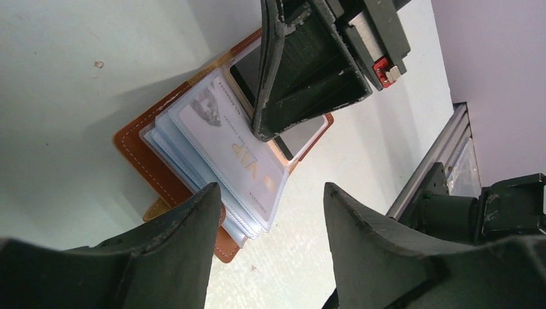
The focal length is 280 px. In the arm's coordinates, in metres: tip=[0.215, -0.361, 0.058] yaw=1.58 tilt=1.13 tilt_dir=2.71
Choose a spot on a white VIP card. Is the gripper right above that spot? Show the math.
White VIP card: at (247, 167)
Going straight down, the gripper lands at: (237, 186)
Gap right in the picture ≈ 0.010 m
Gap up in the picture ≈ 0.012 m
Picture right, in the arm's axes = (cos(yaw), sin(yaw)) = (cos(1.58), sin(1.58)) = (-0.009, 1.000)
Picture up, in the arm's axes = (-sin(yaw), cos(yaw)) = (-1.000, -0.009)
Move = gap right × picture right + gap up × picture up = 0.010 × (-0.009, 1.000) + 0.012 × (-1.000, -0.009) = (-0.012, 0.010) m
Target = tip + move = (0.215, -0.361) + (-0.012, 0.010) = (0.203, -0.351) m
Distance to move = √((-0.012)² + 0.010²) = 0.016 m
Lined up (within 0.02 m)? 0.016 < 0.02, so yes
